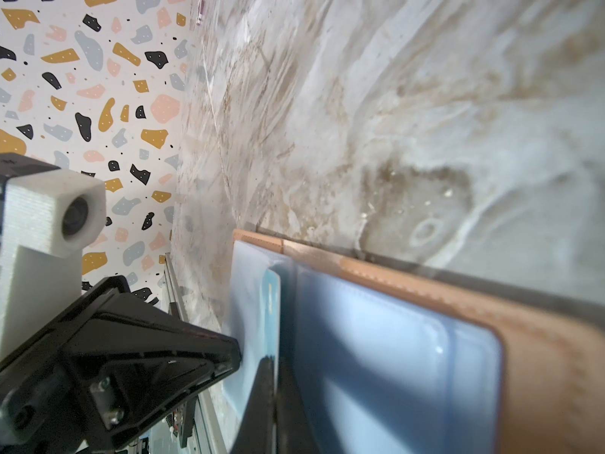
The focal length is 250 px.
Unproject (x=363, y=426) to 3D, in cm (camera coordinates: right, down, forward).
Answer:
(1.8, 5.5, 7.7)

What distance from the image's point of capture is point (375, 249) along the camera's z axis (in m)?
0.083

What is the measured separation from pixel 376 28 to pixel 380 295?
82 mm

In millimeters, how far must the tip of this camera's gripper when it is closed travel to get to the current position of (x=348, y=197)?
66

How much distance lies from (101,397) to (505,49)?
0.640ft

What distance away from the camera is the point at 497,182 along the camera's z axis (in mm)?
59

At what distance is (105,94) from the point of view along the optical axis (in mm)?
474

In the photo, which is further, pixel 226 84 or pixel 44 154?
pixel 44 154

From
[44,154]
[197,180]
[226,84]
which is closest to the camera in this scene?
[226,84]

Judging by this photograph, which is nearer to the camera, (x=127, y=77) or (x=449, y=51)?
(x=449, y=51)

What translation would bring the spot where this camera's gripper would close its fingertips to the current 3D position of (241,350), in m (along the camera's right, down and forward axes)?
(-0.024, 0.016, 0.048)

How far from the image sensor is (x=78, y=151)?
0.469 m

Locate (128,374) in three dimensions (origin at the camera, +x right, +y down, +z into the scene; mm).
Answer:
(-95, 75, 130)

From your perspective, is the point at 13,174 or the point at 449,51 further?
the point at 13,174

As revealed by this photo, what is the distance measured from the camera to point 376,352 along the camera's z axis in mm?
75

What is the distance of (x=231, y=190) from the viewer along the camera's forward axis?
20.5cm

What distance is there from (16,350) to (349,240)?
15.8cm

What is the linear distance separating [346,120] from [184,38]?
24.16 inches

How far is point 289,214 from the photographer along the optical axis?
0.127 meters

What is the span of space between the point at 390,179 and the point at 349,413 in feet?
0.227

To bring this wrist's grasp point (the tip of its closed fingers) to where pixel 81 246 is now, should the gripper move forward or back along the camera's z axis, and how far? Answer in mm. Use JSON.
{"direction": "forward", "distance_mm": 18}

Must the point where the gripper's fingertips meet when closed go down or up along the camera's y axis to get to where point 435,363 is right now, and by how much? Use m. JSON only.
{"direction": "up", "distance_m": 0.021}

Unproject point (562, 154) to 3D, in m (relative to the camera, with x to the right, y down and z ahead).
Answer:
(0.046, -0.012, 0.051)

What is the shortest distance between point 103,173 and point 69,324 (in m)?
0.508

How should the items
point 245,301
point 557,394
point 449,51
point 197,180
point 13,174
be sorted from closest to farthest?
point 557,394, point 449,51, point 13,174, point 245,301, point 197,180

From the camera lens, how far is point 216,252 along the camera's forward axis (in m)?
0.231

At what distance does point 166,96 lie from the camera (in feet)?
1.733
